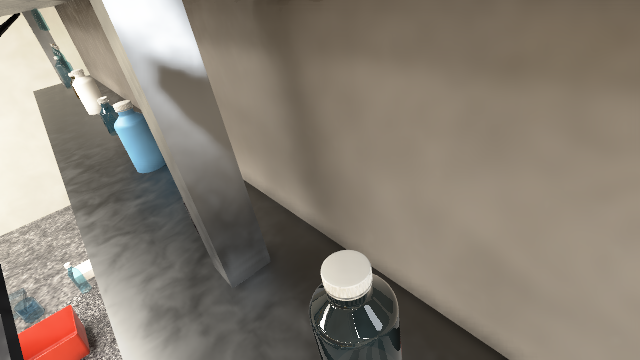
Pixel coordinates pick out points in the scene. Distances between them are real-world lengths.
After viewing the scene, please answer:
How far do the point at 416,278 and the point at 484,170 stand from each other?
22.5cm

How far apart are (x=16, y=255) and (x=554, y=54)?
333.1cm

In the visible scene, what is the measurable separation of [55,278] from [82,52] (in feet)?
4.853

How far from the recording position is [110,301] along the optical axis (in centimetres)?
60.9

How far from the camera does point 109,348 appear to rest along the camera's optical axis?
170.2 cm

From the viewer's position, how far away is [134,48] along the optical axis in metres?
0.385

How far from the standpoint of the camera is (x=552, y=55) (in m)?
0.237

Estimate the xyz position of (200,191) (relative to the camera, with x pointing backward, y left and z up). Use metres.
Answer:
(-0.492, 0.170, -0.016)

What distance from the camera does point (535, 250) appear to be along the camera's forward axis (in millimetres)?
319

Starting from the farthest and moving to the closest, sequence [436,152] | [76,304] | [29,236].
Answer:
[29,236] → [76,304] → [436,152]

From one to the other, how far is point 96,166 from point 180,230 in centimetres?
58.2

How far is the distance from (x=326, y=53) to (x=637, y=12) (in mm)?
286

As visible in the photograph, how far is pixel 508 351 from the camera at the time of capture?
1.351 ft

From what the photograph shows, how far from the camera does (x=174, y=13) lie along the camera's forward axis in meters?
0.398

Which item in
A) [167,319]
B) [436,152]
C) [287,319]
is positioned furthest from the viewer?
[167,319]

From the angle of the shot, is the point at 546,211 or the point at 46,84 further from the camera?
the point at 46,84

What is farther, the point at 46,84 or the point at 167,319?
the point at 46,84

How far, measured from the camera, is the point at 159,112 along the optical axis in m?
0.423

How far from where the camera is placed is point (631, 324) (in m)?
0.282

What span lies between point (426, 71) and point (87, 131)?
1558 mm

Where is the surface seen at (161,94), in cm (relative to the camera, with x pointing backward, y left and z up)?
(-41.8, 19.1, 10.3)

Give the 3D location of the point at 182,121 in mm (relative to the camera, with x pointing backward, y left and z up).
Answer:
(-444, 176, 75)

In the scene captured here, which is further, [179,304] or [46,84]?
[46,84]
